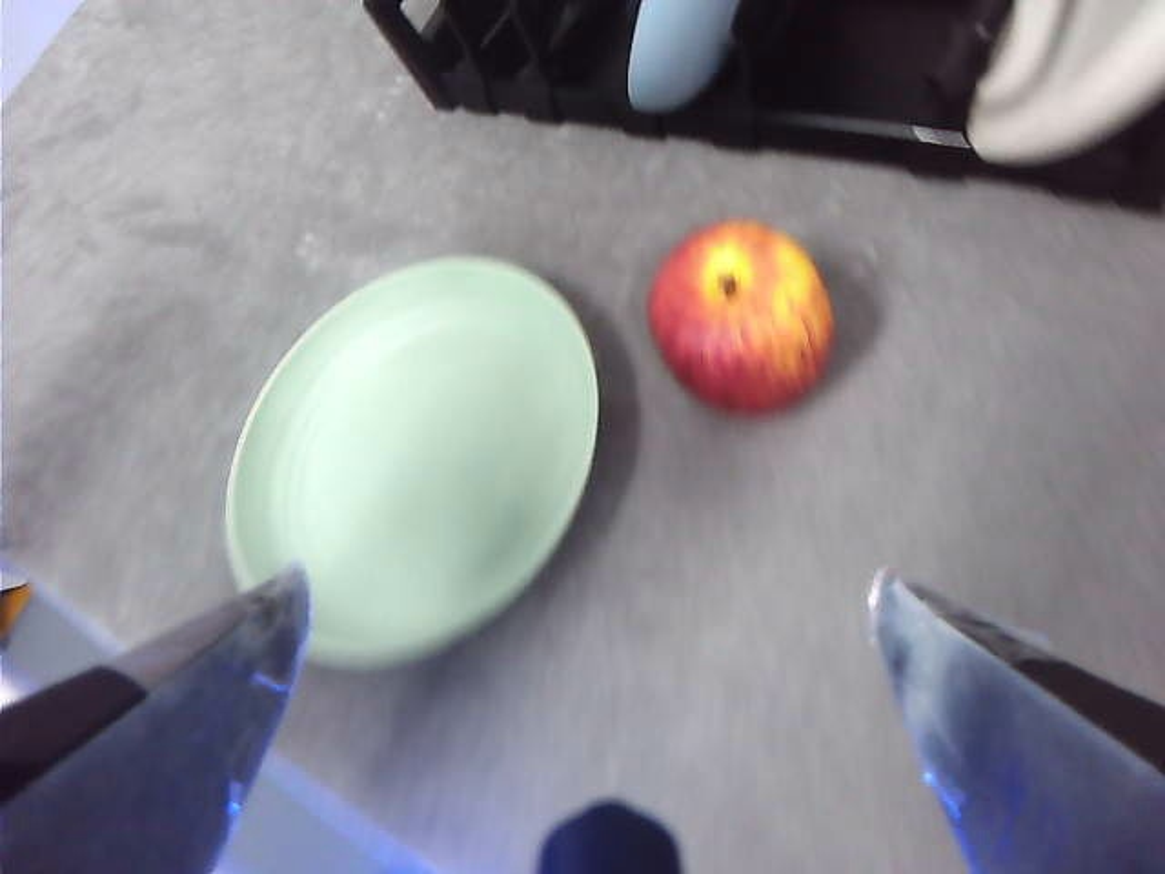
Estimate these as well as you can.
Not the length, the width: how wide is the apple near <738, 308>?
6.7 centimeters
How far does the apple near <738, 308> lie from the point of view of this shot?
31.1 centimeters
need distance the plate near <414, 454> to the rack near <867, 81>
29.1 centimeters
